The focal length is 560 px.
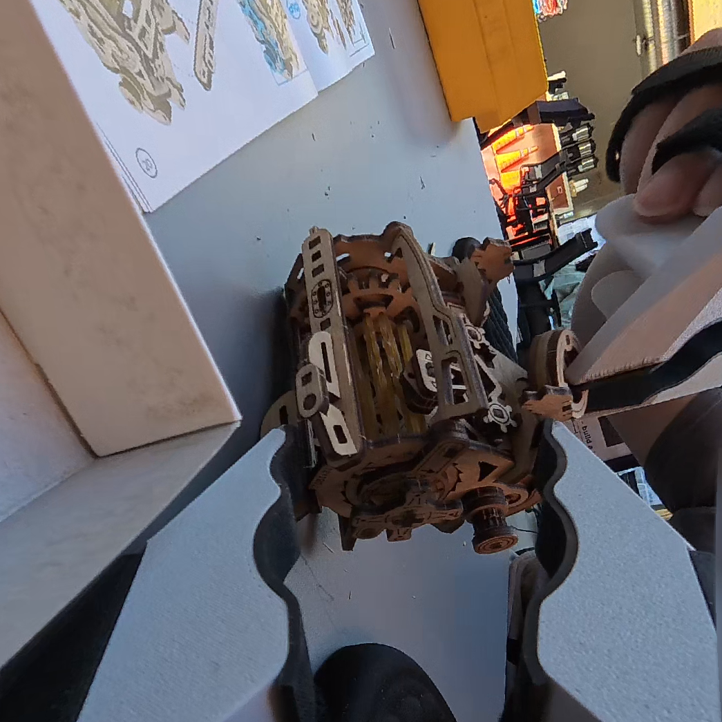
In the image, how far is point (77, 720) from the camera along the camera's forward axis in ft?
0.207

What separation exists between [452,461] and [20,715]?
9.6cm

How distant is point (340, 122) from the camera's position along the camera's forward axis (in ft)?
0.988

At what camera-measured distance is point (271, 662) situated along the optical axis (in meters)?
0.068

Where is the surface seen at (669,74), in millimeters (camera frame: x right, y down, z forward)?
(113, -100, 214)

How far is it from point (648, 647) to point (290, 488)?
0.082 meters

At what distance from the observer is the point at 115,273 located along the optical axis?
0.096 m

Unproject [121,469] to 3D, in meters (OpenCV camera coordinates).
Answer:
(-0.040, 0.020, 0.099)

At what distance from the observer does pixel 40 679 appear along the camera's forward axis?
6.9 cm

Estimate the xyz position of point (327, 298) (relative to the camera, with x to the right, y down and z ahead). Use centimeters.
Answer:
(-0.8, -1.5, 16.4)

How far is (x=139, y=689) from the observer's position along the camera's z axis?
6.7 cm

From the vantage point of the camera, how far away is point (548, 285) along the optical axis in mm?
4606

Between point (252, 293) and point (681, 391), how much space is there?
0.137 metres

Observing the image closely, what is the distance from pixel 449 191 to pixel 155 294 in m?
0.478

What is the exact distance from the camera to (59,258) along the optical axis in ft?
0.322

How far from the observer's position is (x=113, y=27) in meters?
0.159
